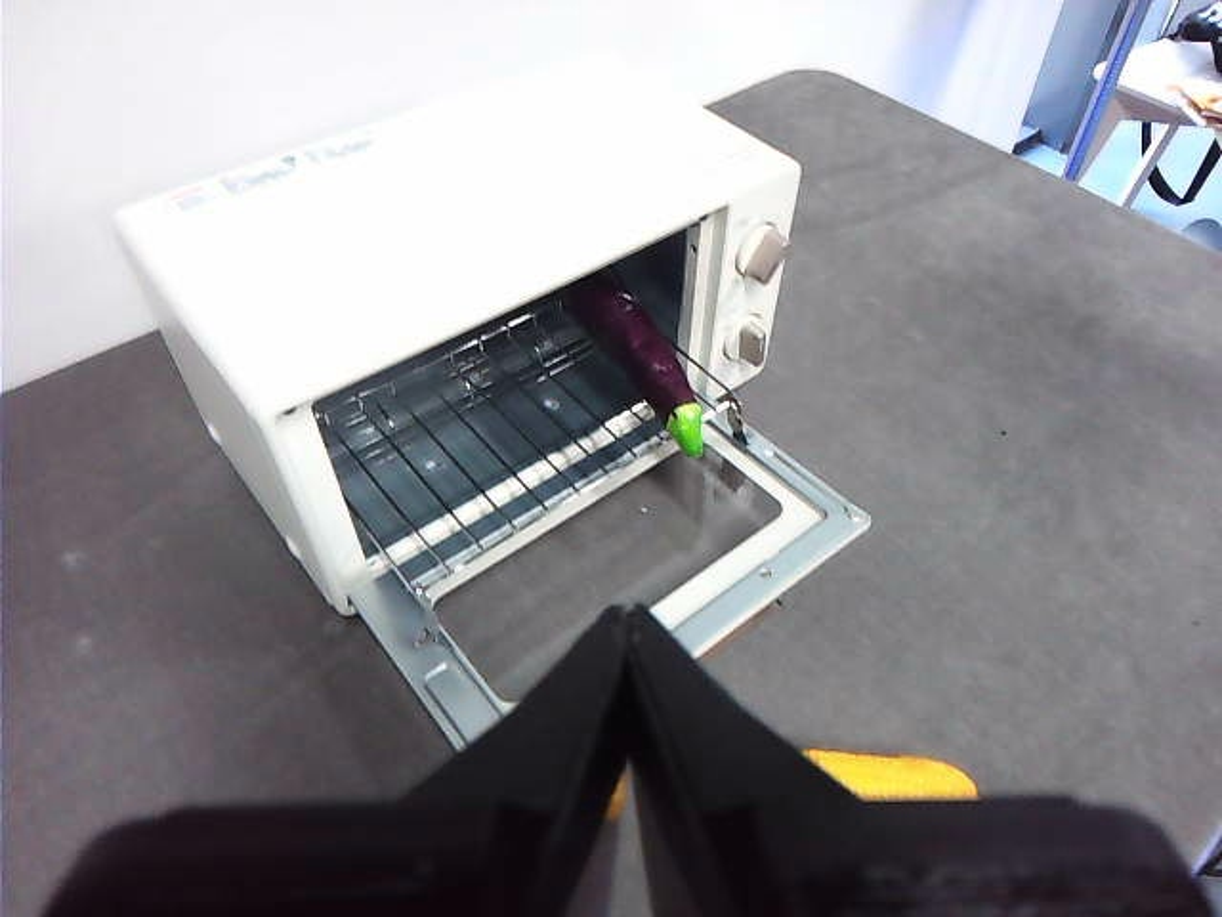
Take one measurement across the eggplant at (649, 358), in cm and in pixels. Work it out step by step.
Real size ~ 3.4 cm
Endpoints: (629, 375), (669, 343)
Size in pixels = sqrt((669 - 629)**2 + (375 - 343)**2) = 51 px
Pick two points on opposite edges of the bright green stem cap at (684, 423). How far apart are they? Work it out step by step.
Real size ~ 3.1 cm
Endpoints: (683, 404), (686, 454)
Size in pixels = sqrt((686 - 683)**2 + (454 - 404)**2) = 50 px
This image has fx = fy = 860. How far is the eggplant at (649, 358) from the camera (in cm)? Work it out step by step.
Distance from the camera = focal length * real size / size in pixels = 860 * 3.4 / 51 = 57.3 cm
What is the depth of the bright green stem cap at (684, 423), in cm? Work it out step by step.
Distance from the camera = focal length * real size / size in pixels = 860 * 3.1 / 50 = 53.3 cm
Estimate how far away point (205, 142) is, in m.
0.683
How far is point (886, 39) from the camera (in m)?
1.195
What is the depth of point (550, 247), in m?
0.479
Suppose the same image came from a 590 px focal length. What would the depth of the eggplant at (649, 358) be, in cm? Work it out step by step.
Distance from the camera = focal length * real size / size in pixels = 590 * 3.4 / 51 = 39.3 cm
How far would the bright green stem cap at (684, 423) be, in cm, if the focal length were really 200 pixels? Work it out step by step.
Distance from the camera = focal length * real size / size in pixels = 200 * 3.1 / 50 = 12.4 cm
